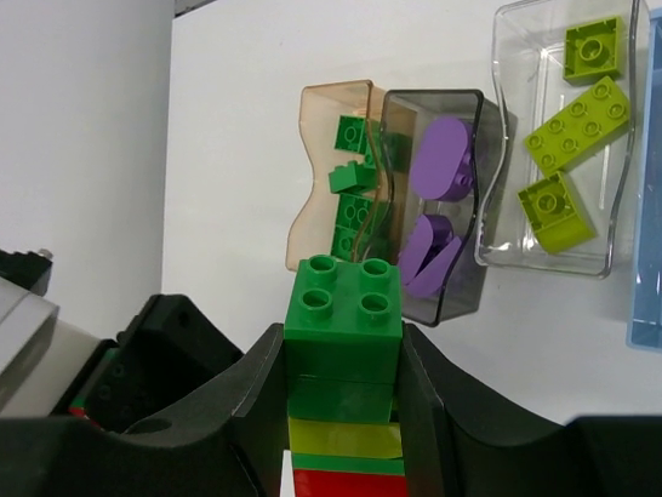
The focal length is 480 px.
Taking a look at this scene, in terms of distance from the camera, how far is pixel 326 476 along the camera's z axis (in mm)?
163

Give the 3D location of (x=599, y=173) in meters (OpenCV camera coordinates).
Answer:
(0.176, -0.049, 0.305)

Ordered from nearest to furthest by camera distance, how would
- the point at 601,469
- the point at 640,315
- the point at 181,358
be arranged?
the point at 601,469 < the point at 181,358 < the point at 640,315

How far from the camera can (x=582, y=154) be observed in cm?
29.8

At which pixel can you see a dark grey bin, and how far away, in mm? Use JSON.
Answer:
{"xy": [452, 293], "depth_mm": 343}

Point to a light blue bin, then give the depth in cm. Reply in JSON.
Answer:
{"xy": [652, 209], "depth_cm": 24.6}

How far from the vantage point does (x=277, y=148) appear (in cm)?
54.4

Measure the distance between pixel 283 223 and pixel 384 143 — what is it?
0.202m

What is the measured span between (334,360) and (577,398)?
0.260 metres

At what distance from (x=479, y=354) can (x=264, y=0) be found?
1.510ft

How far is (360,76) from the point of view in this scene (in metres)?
0.456

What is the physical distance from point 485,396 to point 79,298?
2.578ft

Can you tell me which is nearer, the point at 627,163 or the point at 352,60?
the point at 627,163

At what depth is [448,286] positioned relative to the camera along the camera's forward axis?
0.332 meters

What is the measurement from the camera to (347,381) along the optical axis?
0.135 meters

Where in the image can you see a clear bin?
(530, 39)

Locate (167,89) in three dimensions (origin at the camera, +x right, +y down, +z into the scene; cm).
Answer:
(-26.9, -26.3, 80.5)

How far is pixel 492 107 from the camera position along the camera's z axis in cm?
30.8

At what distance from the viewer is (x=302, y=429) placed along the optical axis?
0.488 feet

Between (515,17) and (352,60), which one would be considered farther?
(352,60)

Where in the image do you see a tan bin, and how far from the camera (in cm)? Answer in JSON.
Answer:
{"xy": [320, 172], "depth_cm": 43.9}
